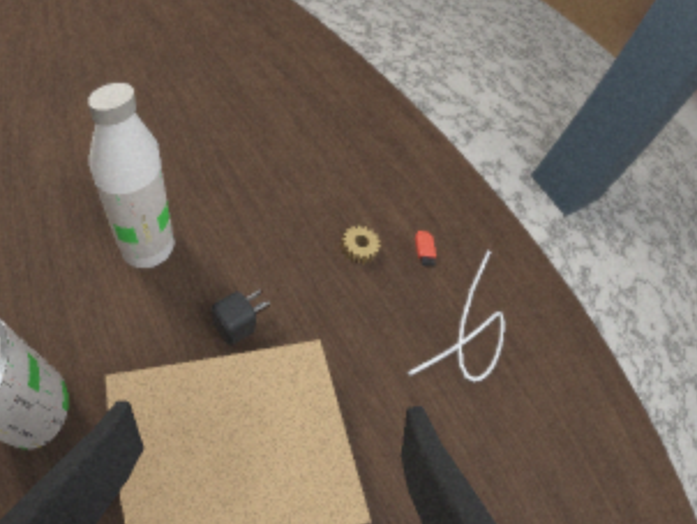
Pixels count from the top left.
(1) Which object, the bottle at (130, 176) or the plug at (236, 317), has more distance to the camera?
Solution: the plug
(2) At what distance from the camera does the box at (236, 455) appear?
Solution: 23.9 centimeters
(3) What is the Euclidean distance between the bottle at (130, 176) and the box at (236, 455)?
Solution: 19.8 centimeters
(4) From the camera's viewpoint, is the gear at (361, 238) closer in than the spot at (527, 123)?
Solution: yes
